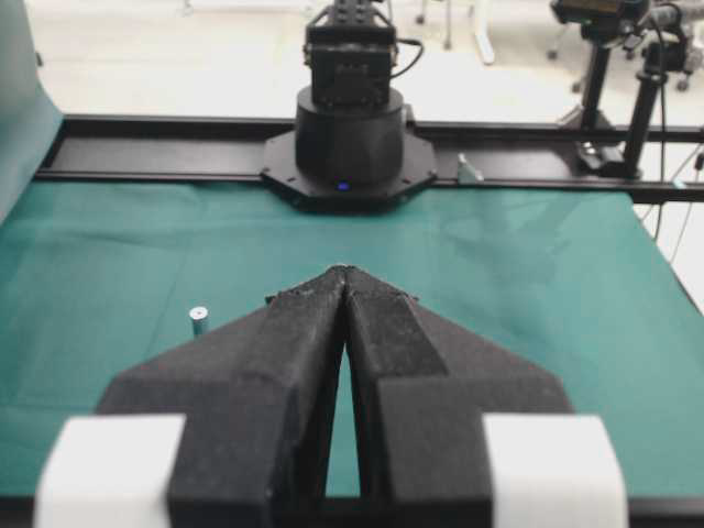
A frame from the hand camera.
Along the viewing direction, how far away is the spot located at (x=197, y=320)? approximately 492 mm
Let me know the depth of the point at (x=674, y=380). approximately 567 mm
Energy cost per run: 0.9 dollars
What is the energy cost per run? The energy cost per run is 0.9 dollars.
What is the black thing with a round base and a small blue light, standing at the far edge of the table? It looks like the base of a robot arm.
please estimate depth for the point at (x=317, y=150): approximately 775 mm
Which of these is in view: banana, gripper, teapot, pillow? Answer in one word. Gripper
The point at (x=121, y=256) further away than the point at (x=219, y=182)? nope
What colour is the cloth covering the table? The cloth is green, with a slight teal tint.
